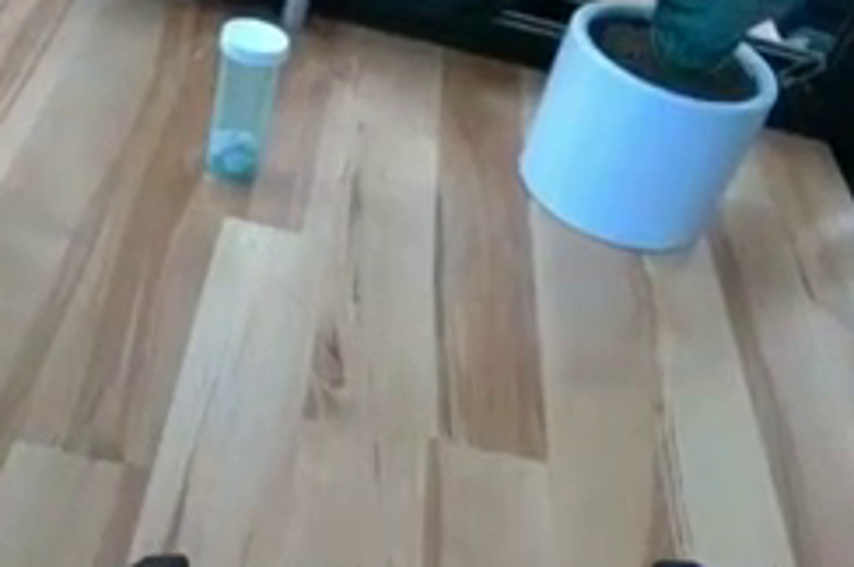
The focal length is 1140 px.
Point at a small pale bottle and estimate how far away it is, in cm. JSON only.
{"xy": [253, 43], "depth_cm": 44.8}
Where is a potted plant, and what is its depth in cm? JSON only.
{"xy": [659, 96], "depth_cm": 46.9}
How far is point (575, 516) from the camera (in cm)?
38.9
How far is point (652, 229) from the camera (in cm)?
51.2
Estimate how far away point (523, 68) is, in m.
0.627
